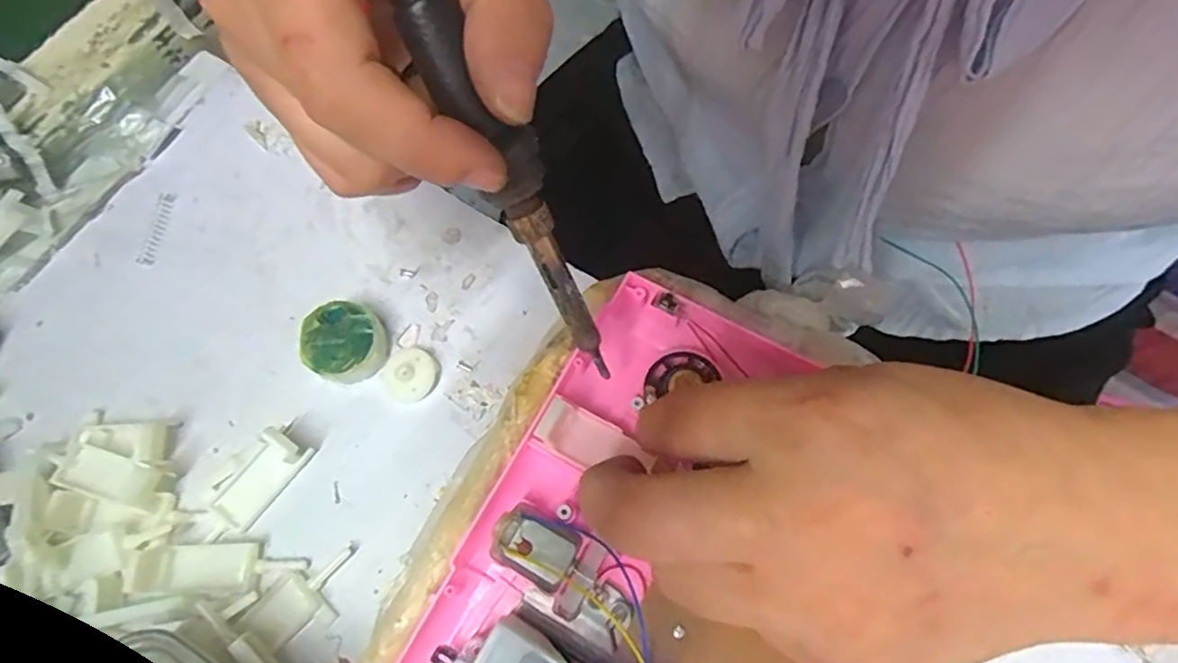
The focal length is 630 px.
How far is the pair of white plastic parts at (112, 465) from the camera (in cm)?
25.4
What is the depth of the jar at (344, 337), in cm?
26.8
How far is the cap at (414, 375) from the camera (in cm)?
26.8
